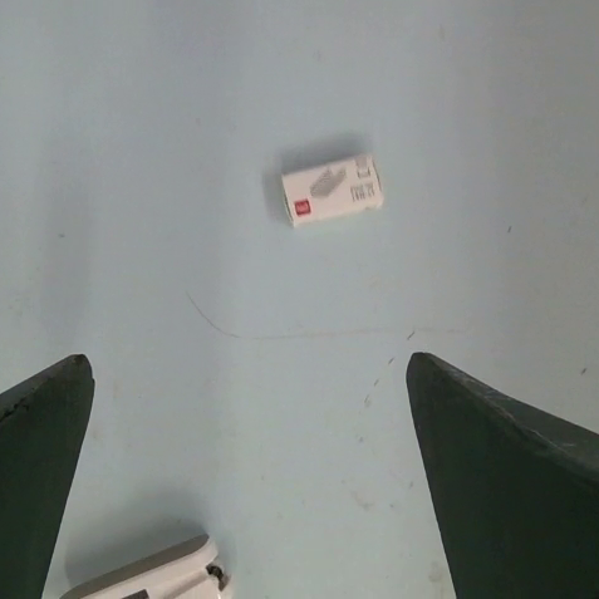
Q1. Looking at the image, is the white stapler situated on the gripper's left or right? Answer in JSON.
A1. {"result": "left"}

